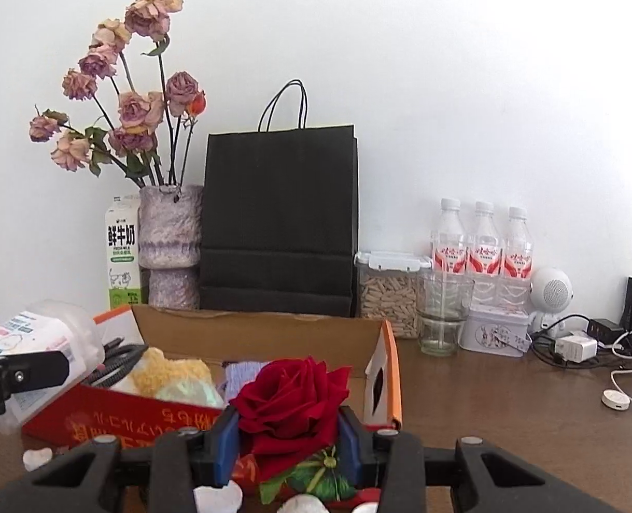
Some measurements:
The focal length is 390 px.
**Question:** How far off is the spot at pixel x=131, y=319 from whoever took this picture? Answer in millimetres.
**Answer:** 451 millimetres

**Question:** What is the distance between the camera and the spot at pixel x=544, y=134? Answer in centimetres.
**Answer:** 60.1 centimetres

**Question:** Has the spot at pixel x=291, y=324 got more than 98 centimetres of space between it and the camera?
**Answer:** no

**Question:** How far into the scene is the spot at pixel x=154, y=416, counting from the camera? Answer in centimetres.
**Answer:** 21.7 centimetres

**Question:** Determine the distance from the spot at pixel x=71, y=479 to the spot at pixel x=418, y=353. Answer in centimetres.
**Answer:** 50.6 centimetres

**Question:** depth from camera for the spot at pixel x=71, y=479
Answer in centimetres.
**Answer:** 6.2 centimetres

